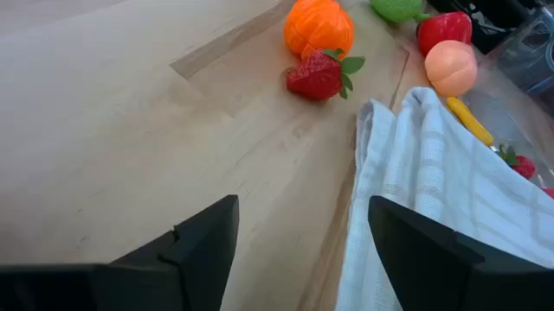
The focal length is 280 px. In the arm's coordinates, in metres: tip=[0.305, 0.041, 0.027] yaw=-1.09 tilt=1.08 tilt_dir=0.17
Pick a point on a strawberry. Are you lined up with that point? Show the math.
Strawberry: at (318, 80)
Spot straight below the gripper: (271, 231)
Gap right in the picture ≈ 0.018 m
Gap up in the picture ≈ 0.095 m
Picture right, in the arm's axes = (cos(yaw), sin(yaw)) = (cos(-1.09), sin(-1.09)) = (0.462, -0.887)
Picture up, in the arm's axes = (-sin(yaw), cos(yaw)) = (0.887, 0.462)
Move = gap right * picture right + gap up * picture up = 0.018 * (0.462, -0.887) + 0.095 * (0.887, 0.462) = (0.093, 0.028) m
New position = tip + move = (0.305, 0.041) + (0.093, 0.028) = (0.398, 0.069) m
Distance to move = sqrt(0.093^2 + 0.028^2) = 0.097 m
Lined up (within 0.02 m)? 0.097 >= 0.02, so no
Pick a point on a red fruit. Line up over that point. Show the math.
Red fruit: at (447, 26)
Spot straight below the gripper: (271, 231)
Gap right in the picture ≈ 0.194 m
Gap up in the picture ≈ 0.271 m
Picture right, in the arm's axes = (cos(yaw), sin(yaw)) = (cos(-1.09), sin(-1.09)) = (0.462, -0.887)
Picture up, in the arm's axes = (-sin(yaw), cos(yaw)) = (0.887, 0.462)
Move = gap right * picture right + gap up * picture up = 0.194 * (0.462, -0.887) + 0.271 * (0.887, 0.462) = (0.330, -0.047) m
New position = tip + move = (0.305, 0.041) + (0.330, -0.047) = (0.635, -0.006) m
Distance to move = sqrt(0.330^2 + (-0.047)^2) = 0.333 m
Lined up before the move (within 0.02 m)? 0.333 >= 0.02, so no
